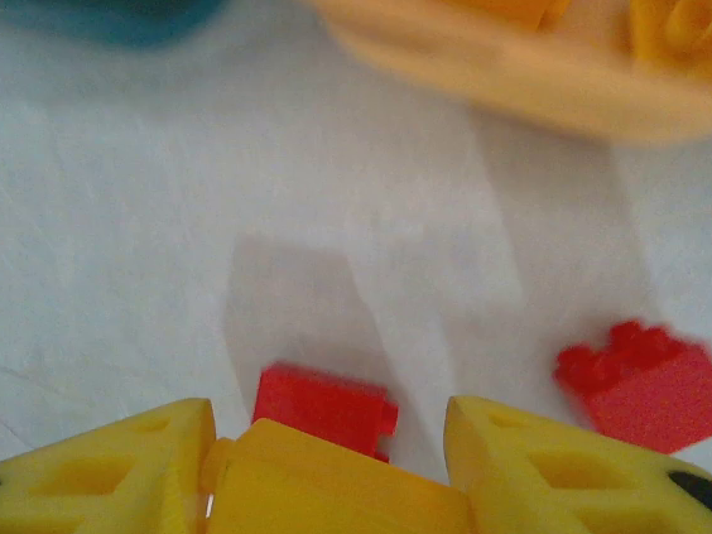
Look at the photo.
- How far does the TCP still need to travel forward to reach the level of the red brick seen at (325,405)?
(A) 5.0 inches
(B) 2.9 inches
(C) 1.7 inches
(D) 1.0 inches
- (C) 1.7 inches
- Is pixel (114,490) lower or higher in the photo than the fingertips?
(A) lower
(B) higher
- (A) lower
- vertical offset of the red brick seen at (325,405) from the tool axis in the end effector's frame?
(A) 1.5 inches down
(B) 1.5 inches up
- (A) 1.5 inches down
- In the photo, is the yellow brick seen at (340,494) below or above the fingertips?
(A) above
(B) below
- (B) below
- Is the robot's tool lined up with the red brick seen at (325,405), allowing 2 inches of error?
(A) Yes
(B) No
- (A) Yes
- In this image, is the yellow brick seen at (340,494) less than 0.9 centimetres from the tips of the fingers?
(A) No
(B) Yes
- (A) No
